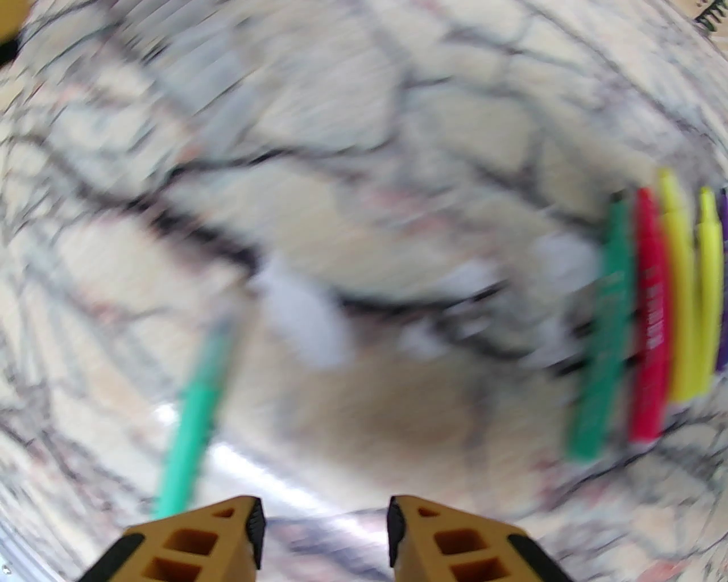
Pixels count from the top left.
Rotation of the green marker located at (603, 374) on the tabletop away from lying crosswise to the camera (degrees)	78
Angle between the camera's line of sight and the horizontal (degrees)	85
